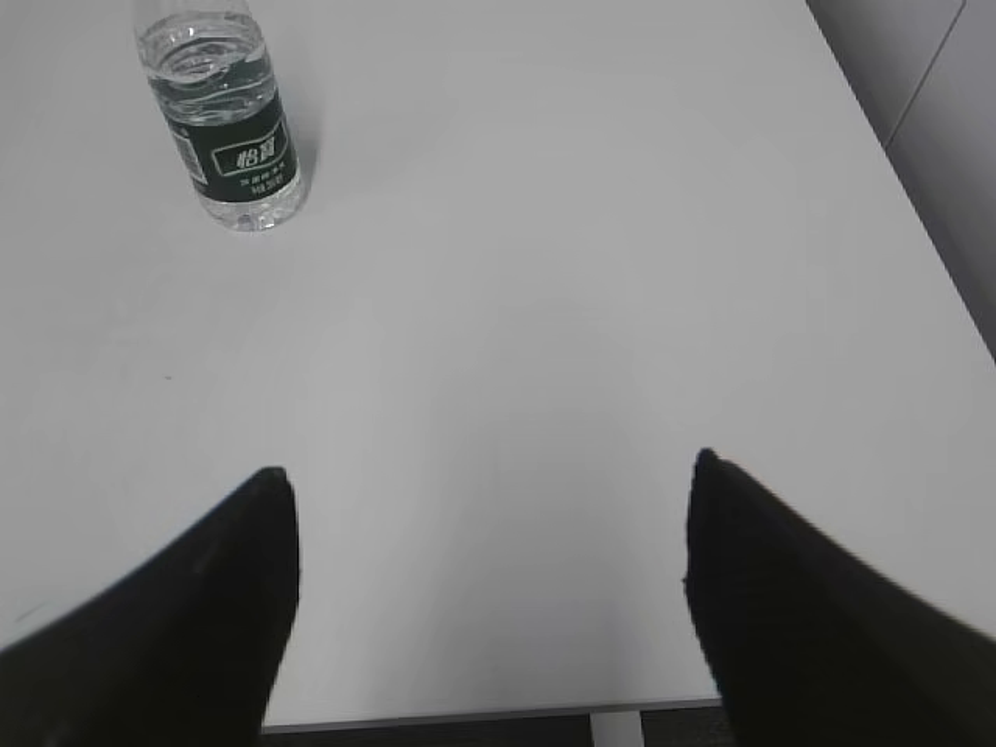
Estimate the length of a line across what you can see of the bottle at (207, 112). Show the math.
True size ≈ 5.8 cm
Edges: (168, 124), (280, 91)
Size in pixels = √((280 − 168)² + (124 − 91)²) = 117 px
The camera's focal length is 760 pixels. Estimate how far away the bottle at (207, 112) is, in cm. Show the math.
Distance = focal length × true size / size in pixels = 760 × 5.8 / 117 = 37.7 cm
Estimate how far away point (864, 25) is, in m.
0.577
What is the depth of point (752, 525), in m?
0.096
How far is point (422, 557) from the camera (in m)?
0.340
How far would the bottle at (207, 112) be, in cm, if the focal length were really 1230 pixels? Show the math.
Distance = focal length × true size / size in pixels = 1230 × 5.8 / 117 = 61.0 cm
